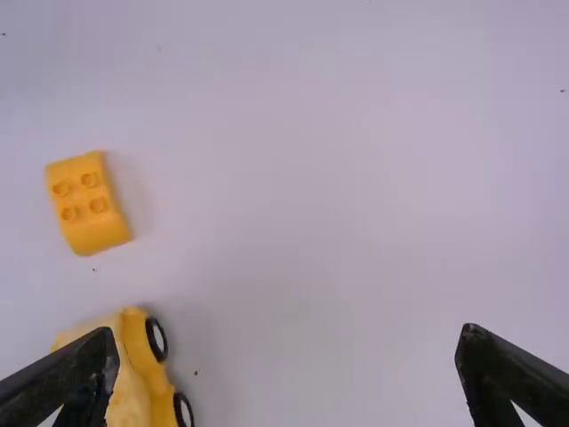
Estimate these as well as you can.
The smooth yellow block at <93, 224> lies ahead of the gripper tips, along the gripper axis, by 0.106 meters.
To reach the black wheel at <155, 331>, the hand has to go left.
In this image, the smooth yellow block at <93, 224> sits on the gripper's left.
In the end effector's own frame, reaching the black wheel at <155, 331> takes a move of 0.075 meters left, 0.072 meters down and 0.079 meters forward.
